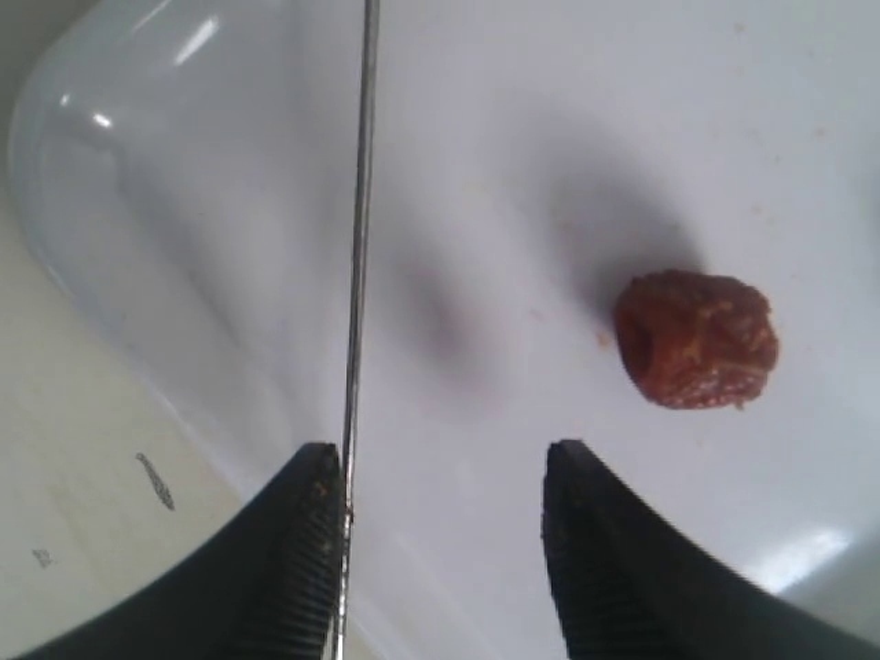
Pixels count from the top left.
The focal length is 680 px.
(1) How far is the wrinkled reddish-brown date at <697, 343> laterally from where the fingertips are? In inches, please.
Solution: 1.6 in right
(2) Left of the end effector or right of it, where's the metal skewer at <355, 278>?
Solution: Left
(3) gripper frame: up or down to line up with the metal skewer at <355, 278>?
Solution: Up
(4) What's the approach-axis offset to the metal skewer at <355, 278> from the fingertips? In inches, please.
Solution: 1.1 in
